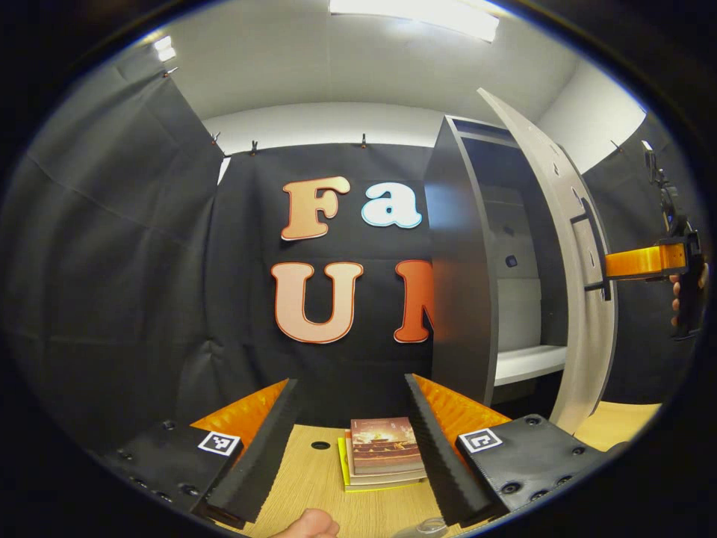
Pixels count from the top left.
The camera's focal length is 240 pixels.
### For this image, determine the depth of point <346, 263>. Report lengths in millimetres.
793 mm.

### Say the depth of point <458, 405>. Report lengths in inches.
3.8 in.

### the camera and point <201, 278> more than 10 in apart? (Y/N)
Y.

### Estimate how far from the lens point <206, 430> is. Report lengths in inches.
2.6 in.

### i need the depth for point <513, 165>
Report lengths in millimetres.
535 mm.

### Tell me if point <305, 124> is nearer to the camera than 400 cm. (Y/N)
Y.

